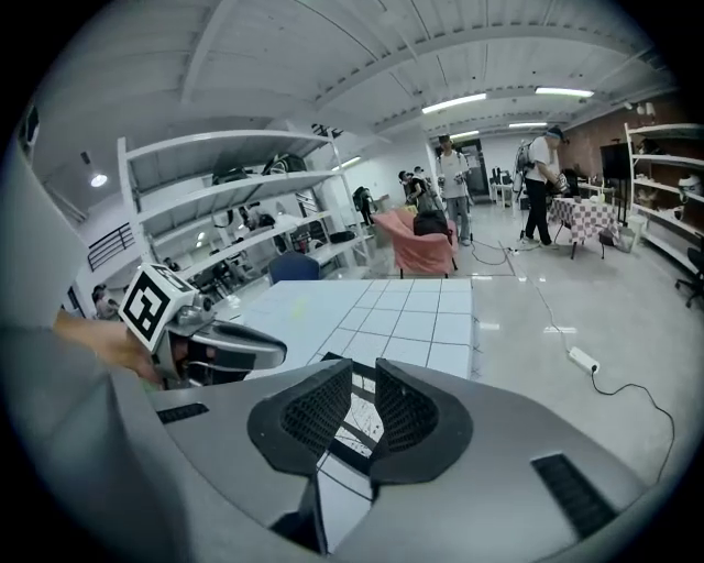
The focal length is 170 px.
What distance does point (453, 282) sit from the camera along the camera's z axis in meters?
0.35

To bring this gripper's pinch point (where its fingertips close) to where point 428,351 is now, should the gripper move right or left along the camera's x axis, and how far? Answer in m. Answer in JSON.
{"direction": "right", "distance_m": 0.109}

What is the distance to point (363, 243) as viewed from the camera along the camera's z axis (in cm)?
220.2

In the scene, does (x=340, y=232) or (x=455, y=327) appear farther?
(x=340, y=232)

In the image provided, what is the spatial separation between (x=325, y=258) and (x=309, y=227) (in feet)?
8.42

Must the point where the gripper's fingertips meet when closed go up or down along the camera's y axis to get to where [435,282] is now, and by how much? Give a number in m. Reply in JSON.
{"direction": "up", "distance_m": 0.046}

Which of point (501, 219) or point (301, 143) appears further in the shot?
point (501, 219)

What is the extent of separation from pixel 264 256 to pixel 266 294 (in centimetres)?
166.1

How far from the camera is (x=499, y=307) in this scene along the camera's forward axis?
116.7 cm

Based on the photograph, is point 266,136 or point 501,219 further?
point 501,219

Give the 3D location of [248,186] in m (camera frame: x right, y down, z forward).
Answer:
(-0.879, -0.738, 1.073)

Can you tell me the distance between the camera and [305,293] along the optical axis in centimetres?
56.4

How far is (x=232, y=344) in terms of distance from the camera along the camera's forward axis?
0.450 feet

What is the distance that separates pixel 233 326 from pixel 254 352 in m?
0.07

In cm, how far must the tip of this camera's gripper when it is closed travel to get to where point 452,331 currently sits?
20.5

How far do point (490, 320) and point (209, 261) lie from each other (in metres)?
2.07

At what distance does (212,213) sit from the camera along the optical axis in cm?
123.3

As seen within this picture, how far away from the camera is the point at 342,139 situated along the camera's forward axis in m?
4.02

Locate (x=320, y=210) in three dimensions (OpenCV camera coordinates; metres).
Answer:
(-0.565, -1.019, 2.320)

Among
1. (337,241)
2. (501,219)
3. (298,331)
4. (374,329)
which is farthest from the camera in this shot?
(501,219)

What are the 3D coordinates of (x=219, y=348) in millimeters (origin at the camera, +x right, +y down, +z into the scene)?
(-135, 67, 126)

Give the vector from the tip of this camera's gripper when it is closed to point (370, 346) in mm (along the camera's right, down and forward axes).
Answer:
(26, 61, 160)

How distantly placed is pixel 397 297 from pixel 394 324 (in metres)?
0.09

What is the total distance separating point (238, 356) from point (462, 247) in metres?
2.92

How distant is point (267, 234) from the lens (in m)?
1.17

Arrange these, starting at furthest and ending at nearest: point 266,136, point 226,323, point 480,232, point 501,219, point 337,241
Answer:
1. point 501,219
2. point 480,232
3. point 337,241
4. point 266,136
5. point 226,323

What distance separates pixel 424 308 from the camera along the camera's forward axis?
309mm
